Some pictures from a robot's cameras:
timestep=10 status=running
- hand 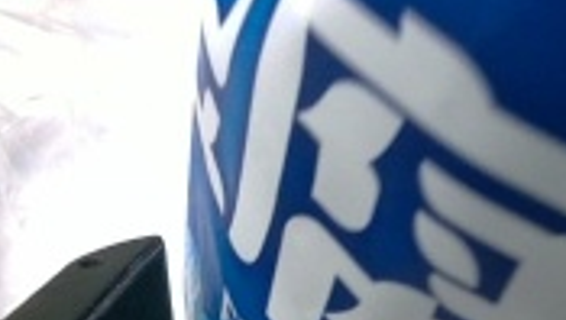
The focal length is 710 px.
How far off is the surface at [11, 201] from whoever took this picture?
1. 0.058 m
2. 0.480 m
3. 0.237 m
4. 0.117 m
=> 3
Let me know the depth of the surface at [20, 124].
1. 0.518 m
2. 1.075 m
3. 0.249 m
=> 3
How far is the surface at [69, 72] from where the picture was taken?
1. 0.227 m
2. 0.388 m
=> 1
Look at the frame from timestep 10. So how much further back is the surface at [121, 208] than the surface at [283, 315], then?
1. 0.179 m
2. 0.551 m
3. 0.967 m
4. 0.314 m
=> 1
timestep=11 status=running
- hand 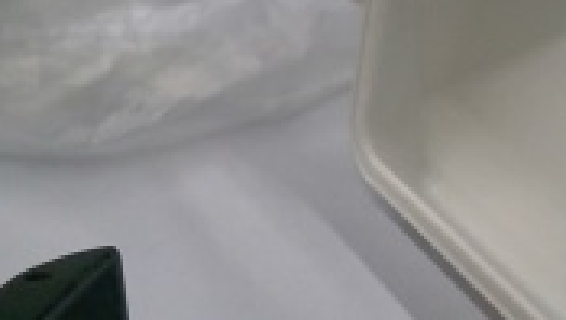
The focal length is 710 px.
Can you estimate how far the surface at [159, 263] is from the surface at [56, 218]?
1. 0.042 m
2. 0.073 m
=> 1
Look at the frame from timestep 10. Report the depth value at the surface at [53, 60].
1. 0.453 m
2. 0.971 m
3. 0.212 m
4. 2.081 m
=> 3
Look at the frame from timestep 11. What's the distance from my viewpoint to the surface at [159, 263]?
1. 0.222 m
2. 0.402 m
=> 1
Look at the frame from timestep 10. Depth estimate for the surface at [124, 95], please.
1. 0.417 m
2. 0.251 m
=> 2
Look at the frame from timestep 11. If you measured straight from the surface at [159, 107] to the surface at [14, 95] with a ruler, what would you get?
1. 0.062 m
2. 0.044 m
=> 2
